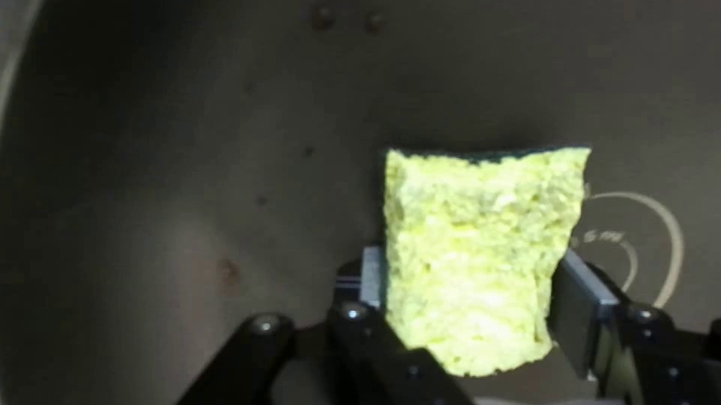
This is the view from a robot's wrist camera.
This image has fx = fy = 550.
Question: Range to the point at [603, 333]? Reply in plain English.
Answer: I'd estimate 12.8 centimeters.

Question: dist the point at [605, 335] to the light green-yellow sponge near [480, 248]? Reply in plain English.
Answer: About 3.6 centimeters.

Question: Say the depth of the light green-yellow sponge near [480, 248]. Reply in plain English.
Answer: Approximately 14.5 centimeters.

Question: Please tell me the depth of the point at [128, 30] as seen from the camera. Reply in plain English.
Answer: That's 11.2 centimeters.

